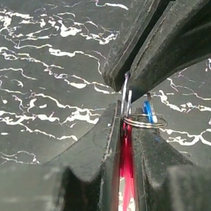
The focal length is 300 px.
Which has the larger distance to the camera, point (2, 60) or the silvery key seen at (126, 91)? point (2, 60)
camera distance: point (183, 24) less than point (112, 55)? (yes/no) Yes
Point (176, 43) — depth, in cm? 12.2
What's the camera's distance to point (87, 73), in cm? 50.3
